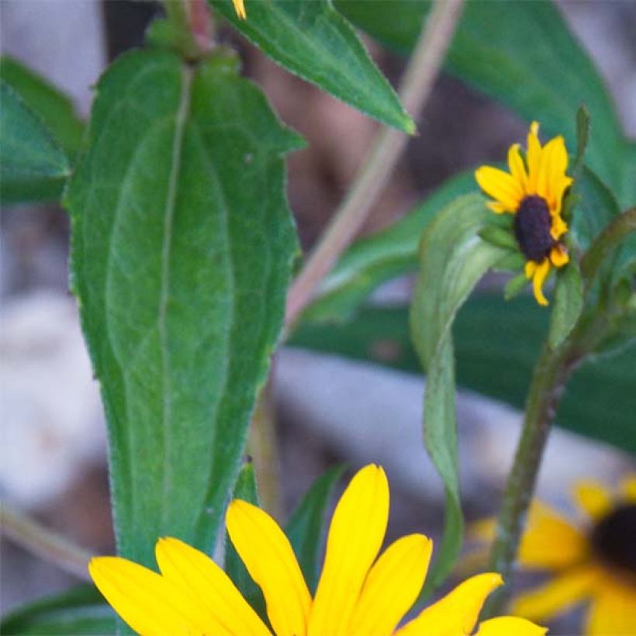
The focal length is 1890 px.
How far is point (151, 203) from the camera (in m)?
0.28
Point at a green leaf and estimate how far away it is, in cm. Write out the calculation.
Location: (178, 282)
Edges: (151, 565), (186, 65)
Span in pixels = sqrt((186 - 151)**2 + (565 - 65)**2) = 501 px
Physical span ~ 7.2 cm
Distance from the camera = focal length * physical span / span in pixels = 1890 * 7.2 / 501 = 27.2 cm
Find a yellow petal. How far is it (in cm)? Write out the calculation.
Location: (556, 594)
Edges: (514, 613), (598, 574)
Span in pixels = sqrt((598 - 514)**2 + (613 - 574)**2) = 93 px
Physical span ~ 1.9 cm
Distance from the camera = focal length * physical span / span in pixels = 1890 * 1.9 / 93 = 38.6 cm
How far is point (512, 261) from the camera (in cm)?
25.2
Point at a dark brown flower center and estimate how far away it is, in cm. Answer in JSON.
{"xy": [534, 228], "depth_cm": 24.6}
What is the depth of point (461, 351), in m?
0.37
